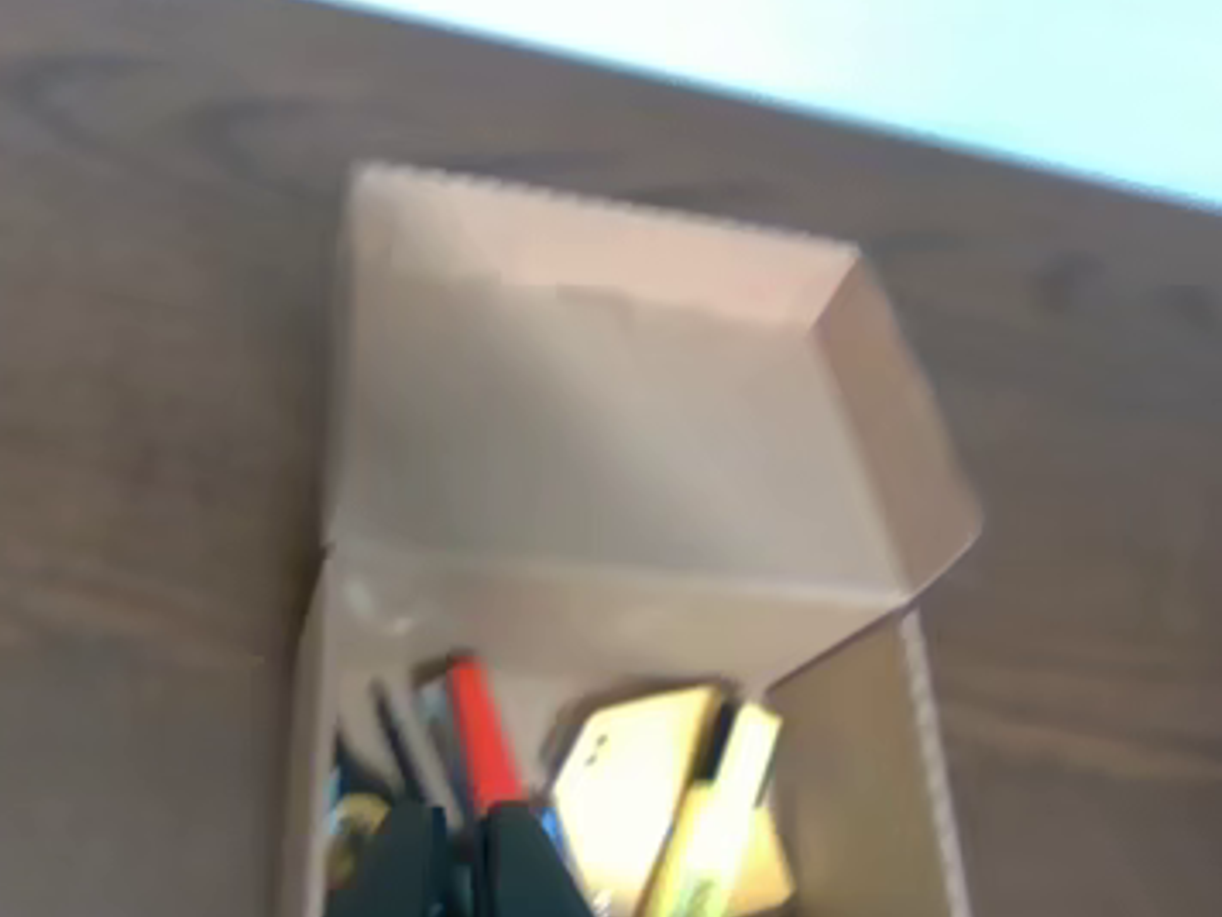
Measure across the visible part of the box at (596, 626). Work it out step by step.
Real size ≈ 19.6 cm
Edge pixels: (312, 596), (923, 661)
Apparent size = √((923 − 312)² + (661 − 596)²) = 614 px
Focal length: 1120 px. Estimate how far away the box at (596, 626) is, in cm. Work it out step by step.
Depth = focal length × real size ÷ apparent size = 1120 × 19.6 ÷ 614 = 35.8 cm
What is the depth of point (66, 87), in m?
0.50
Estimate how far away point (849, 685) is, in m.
0.39
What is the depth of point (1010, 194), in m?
0.62
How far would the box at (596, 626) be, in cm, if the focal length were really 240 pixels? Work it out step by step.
Depth = focal length × real size ÷ apparent size = 240 × 19.6 ÷ 614 = 7.7 cm
